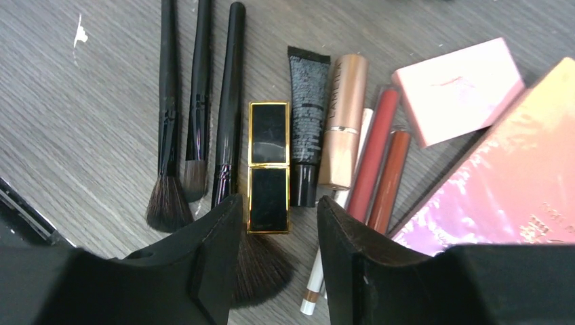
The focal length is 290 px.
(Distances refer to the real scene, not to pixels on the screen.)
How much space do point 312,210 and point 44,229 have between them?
0.17 metres

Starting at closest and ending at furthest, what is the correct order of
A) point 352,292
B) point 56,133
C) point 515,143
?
point 352,292, point 515,143, point 56,133

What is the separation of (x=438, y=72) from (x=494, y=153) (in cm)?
5.8

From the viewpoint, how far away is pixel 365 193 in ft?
0.56

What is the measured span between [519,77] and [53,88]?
0.971ft

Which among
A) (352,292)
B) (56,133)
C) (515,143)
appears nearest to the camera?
(352,292)

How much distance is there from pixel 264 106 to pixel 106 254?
0.13m

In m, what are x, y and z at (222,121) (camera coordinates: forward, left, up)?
(0.175, 0.037, 0.027)

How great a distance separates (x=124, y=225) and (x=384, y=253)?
160 mm

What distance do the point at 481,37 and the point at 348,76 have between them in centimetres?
10.5

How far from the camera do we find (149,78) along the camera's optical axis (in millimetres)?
189

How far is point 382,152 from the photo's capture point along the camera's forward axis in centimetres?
17.5

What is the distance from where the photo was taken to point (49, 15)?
195mm

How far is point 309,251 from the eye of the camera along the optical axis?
17.6cm

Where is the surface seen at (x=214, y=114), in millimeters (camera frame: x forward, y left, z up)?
(187, 44, 33)

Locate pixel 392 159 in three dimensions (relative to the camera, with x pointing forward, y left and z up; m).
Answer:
(0.174, -0.064, 0.004)

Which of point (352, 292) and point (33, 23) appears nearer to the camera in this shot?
point (352, 292)

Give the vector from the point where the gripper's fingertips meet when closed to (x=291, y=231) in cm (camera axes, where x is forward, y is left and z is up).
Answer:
(2.8, -0.8, -2.1)

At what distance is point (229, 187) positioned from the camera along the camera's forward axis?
170 mm

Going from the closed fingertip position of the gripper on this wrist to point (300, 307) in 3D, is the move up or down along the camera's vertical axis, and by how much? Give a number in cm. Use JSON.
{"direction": "down", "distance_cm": 6.5}

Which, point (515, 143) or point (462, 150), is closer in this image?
point (515, 143)

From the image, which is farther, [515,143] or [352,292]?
[515,143]

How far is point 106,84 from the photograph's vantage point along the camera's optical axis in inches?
7.43

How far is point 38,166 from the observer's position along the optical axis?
0.18m

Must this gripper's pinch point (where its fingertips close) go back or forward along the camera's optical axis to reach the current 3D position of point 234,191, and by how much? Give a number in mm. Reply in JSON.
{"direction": "forward", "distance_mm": 22}

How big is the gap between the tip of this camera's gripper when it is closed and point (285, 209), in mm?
10

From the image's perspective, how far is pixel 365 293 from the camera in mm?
61
